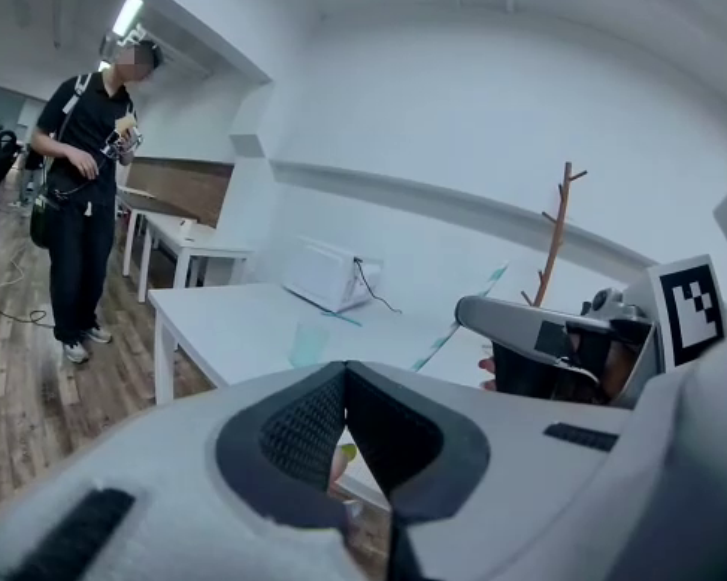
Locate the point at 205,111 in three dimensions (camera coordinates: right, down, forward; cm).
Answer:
(-202.0, -224.4, 190.1)

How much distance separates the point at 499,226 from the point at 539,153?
463mm

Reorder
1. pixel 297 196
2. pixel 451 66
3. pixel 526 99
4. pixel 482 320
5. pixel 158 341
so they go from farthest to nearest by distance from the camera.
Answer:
pixel 297 196 → pixel 451 66 → pixel 526 99 → pixel 158 341 → pixel 482 320

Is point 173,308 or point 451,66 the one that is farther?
point 451,66

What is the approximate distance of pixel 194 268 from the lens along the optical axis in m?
1.84

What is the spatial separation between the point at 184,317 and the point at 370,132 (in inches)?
54.73

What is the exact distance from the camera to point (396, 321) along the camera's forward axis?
42.80 inches

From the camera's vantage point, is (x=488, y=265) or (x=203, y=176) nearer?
(x=488, y=265)

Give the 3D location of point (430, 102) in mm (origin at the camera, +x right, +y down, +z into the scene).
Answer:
(438, -1115, 1057)

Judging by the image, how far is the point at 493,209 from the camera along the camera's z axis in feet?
3.75

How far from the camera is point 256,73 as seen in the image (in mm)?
1140

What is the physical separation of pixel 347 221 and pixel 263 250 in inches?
31.15

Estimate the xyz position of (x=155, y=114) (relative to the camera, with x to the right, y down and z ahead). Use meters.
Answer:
(-4.057, -3.311, 2.478)

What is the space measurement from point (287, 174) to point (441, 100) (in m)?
1.27

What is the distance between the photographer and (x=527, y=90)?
85.4cm

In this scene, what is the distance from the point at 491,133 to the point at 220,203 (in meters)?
2.49

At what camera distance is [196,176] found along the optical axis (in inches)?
84.80

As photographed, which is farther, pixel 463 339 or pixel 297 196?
pixel 297 196

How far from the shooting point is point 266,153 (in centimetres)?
145.3

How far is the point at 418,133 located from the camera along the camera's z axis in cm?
110.6

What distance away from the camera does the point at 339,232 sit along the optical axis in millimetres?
1482

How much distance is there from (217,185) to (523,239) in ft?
9.23

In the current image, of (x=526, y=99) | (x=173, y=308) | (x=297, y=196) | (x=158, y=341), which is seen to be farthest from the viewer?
(x=297, y=196)
